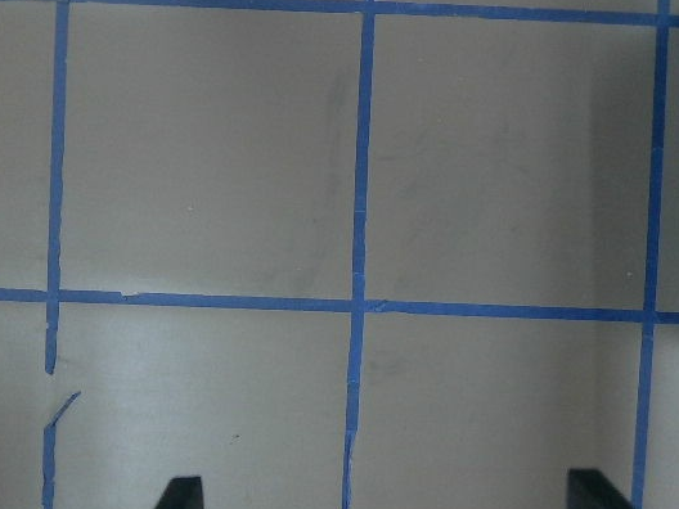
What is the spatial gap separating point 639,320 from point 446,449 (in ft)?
0.621

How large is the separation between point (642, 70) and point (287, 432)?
410mm

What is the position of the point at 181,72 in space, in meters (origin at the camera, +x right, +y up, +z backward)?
(-0.126, 0.145, -0.480)

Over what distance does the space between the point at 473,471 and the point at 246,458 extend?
187 mm

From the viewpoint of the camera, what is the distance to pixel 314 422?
0.486 m

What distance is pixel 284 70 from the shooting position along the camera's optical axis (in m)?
0.481

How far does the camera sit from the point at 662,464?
49.0 centimetres

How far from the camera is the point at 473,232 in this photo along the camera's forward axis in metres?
0.485

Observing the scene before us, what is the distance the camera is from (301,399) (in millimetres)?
485

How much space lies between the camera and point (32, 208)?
48.0 centimetres

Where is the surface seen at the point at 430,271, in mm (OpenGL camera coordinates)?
(73, -14, -485)

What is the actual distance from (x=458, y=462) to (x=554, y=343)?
0.410ft

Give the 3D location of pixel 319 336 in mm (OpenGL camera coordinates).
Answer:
(-16, -67, -485)

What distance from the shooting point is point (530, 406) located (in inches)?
19.20

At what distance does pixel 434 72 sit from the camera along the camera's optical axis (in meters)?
0.483

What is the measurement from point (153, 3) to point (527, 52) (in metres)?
0.301

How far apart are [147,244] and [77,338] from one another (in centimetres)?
9.5

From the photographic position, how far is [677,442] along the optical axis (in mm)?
490
